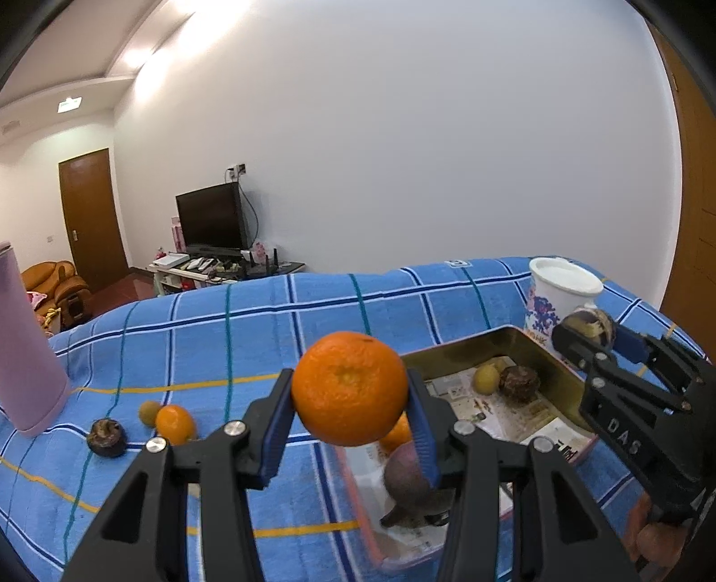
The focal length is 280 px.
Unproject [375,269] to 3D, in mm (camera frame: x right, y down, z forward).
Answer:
(93, -111, 1427)

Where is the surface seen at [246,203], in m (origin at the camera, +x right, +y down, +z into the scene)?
(-0.729, -0.586, 1.648)

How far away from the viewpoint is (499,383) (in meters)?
0.22

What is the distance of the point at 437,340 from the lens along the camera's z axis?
31.2 centimetres

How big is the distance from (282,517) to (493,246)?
4.014 feet

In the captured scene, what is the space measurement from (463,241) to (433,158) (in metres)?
0.39

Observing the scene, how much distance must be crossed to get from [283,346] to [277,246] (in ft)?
4.87

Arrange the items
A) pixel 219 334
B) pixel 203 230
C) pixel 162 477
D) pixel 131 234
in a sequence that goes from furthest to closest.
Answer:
pixel 131 234 → pixel 203 230 → pixel 219 334 → pixel 162 477

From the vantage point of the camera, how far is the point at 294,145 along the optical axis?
134.5cm

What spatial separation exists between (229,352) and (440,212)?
111.0cm

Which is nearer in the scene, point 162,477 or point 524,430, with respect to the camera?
point 162,477

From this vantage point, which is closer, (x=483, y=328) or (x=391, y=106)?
(x=483, y=328)

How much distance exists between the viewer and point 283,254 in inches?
65.74

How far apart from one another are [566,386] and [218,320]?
368mm

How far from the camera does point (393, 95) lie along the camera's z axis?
1.02 m

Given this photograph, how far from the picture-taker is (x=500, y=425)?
0.627 ft

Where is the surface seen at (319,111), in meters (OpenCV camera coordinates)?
(-0.192, -0.937, 1.204)

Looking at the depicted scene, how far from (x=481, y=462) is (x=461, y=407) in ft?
0.58

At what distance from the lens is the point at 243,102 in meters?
1.35

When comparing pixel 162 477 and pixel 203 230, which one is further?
pixel 203 230

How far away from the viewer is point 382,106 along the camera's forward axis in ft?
3.51

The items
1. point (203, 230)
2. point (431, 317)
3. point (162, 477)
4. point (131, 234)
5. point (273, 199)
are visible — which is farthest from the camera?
point (131, 234)

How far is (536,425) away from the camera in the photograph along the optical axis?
0.598ft
